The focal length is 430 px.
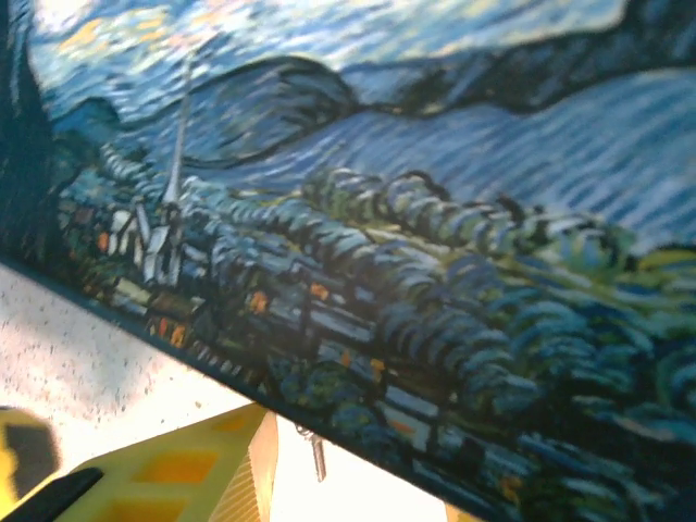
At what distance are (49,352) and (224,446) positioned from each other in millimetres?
197

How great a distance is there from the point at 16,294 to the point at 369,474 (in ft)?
0.709

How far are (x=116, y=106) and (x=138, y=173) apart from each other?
13 mm

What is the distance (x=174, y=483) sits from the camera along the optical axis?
6.1 centimetres

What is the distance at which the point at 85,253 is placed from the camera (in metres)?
0.078

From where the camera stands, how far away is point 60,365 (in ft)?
0.694

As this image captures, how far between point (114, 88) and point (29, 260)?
0.040 meters

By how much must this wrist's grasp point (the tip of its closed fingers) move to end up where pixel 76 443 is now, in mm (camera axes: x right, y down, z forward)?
(-135, 53, 114)

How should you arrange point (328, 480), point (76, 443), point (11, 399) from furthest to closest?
point (11, 399), point (76, 443), point (328, 480)

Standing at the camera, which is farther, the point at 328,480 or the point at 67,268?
the point at 328,480

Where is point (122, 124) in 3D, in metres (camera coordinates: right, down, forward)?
(-0.039, -0.024, 0.072)

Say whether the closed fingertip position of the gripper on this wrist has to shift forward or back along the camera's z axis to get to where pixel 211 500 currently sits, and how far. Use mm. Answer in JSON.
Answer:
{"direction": "back", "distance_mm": 36}

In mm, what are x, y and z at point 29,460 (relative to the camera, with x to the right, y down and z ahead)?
(-101, 62, 133)

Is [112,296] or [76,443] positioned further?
[76,443]

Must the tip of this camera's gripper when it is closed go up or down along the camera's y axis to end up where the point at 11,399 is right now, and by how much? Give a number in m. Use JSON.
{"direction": "down", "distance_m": 0.040}

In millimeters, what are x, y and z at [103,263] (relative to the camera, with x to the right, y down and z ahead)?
(-44, 0, 76)

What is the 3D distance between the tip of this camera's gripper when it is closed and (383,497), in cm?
5.6

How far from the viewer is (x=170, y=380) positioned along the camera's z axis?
0.176 meters

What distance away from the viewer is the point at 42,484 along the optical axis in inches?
5.26

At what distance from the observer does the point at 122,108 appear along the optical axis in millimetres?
72

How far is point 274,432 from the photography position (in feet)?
0.297

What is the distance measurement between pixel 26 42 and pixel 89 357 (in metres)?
0.160

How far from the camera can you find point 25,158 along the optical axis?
8.4 centimetres

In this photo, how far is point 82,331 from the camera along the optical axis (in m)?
0.203

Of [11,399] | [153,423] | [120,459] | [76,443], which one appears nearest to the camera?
[120,459]

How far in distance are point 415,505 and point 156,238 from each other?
0.358 feet

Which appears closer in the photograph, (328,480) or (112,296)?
(112,296)
